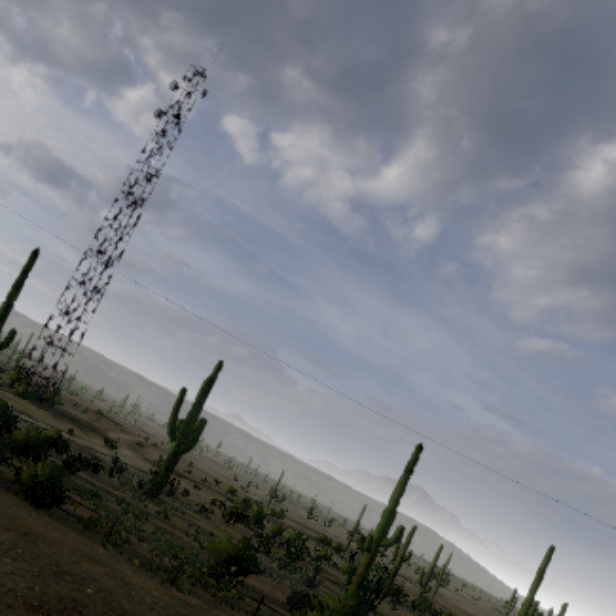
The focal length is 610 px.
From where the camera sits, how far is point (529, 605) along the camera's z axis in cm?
3948

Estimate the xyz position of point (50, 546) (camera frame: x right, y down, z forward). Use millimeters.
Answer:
(-6566, 6111, 13881)

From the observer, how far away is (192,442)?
37599mm

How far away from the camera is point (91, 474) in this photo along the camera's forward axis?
31670mm

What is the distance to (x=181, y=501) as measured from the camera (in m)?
43.3

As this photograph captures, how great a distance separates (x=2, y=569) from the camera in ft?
33.9

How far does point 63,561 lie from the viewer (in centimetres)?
1305

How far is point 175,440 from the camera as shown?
3504 centimetres

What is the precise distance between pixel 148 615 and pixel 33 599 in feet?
11.5

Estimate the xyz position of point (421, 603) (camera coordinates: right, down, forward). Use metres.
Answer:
(11.37, 30.70, 60.42)

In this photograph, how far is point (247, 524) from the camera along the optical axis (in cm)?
5116

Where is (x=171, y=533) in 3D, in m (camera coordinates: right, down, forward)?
(-6.44, 10.68, 26.46)

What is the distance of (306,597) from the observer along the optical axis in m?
23.1
